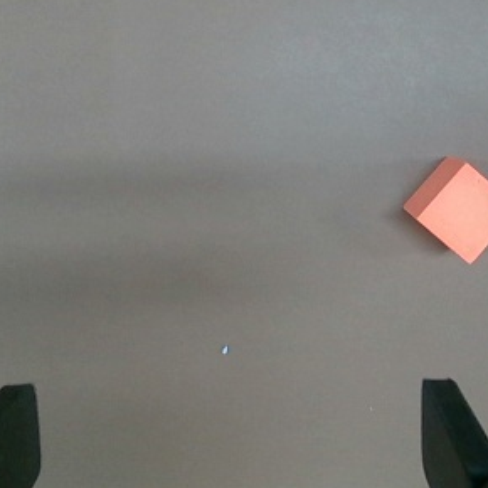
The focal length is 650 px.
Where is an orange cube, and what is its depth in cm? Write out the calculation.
Position in the image: (458, 204)
Opposite edges: (436, 237), (485, 179)
Span in the image = √((485 − 436)² + (237 − 179)²) = 76 px
Real span ≈ 6.1 cm
Depth = focal length × real span ÷ span in the image = 650 × 6.1 ÷ 76 = 52.2 cm
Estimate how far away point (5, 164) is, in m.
0.584
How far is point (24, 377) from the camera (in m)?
0.599
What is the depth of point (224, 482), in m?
0.605
